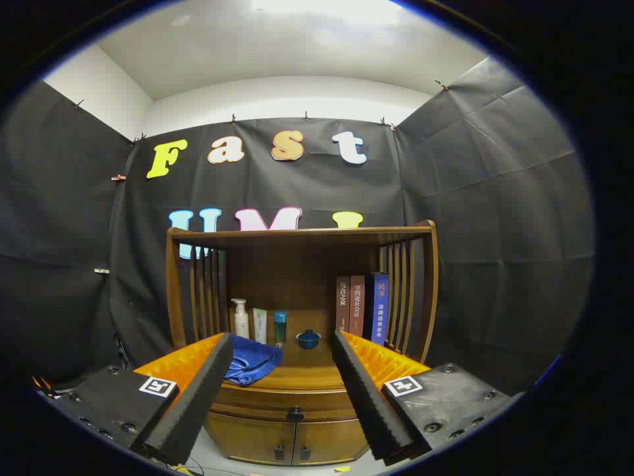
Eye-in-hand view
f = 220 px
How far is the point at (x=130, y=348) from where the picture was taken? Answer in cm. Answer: 79.1 cm.
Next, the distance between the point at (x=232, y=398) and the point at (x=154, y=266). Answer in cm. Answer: 96.7 cm.
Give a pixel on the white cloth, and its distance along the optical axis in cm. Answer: Can't see any white cloth.
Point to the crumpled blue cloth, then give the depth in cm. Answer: (x=251, y=360), 38.8 cm
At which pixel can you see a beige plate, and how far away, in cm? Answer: No beige plate visible.
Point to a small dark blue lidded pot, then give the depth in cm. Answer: (x=308, y=339), 56.2 cm
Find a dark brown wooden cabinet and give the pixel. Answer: (x=300, y=396)
